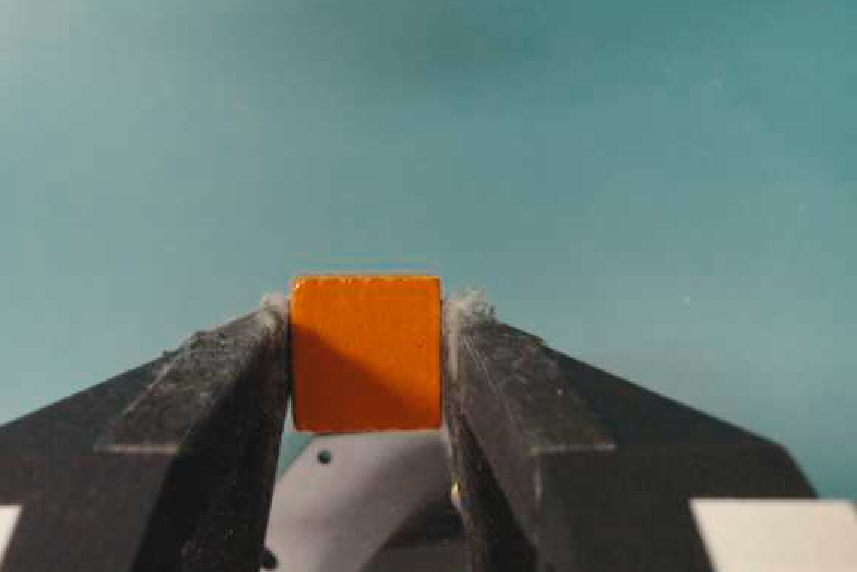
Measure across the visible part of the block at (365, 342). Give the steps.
Actual span: about 2.5 cm
Endpoints: (364, 275), (367, 431)
Span in pixels = sqrt((367 - 364)^2 + (431 - 275)^2) = 156 px
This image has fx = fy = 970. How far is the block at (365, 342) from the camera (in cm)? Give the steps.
Distance from the camera = focal length * actual span / span in pixels = 970 * 2.5 / 156 = 15.5 cm
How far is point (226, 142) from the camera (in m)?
0.33
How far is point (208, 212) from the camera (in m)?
0.33
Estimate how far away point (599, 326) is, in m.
0.32
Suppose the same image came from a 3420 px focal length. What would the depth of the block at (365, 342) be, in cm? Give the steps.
Distance from the camera = focal length * actual span / span in pixels = 3420 * 2.5 / 156 = 54.8 cm
